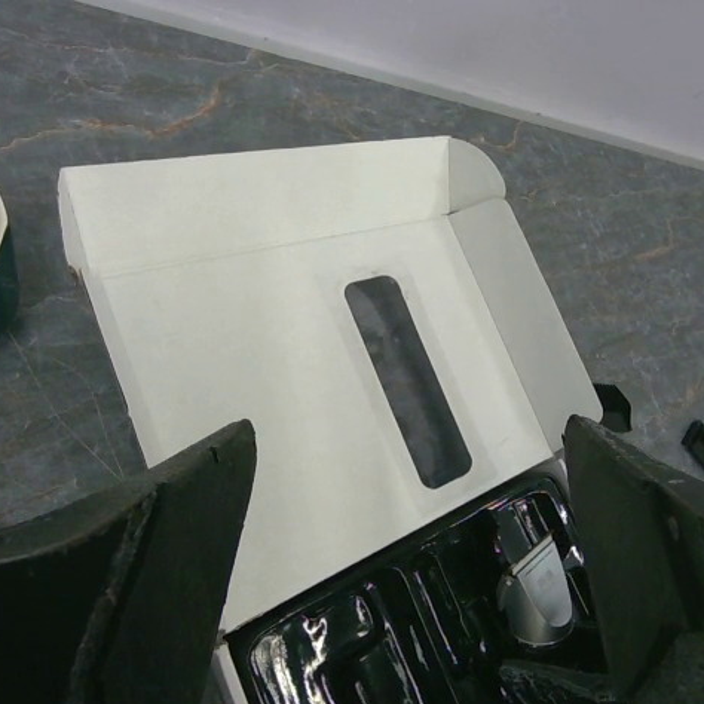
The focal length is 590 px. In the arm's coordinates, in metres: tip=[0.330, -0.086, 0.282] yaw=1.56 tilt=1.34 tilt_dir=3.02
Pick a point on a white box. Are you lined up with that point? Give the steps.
White box: pixel (260, 282)
Spot straight below the gripper: (227, 551)
Offset right in the picture ≈ -0.013 m (as if seen from straight overhead; perspective puts the point's pixel right of the landing spot)
Offset up in the picture ≈ 0.155 m
Picture right, in the arm's axes = (cos(yaw), sin(yaw)) = (cos(1.56), sin(1.56)) = (0.011, 1.000)
Picture up, in the arm's axes = (-sin(yaw), cos(yaw)) = (-1.000, 0.011)
Move = offset right × picture right + offset up × picture up = -0.013 × (0.011, 1.000) + 0.155 × (-1.000, 0.011) = (-0.155, -0.011) m
Goal = tip + move = (0.330, -0.086) + (-0.155, -0.011) = (0.175, -0.097) m
Length of the move = √((-0.155)² + (-0.011)²) = 0.155 m
Lined up (within 0.02 m)? 0.155 ≥ 0.02, so no
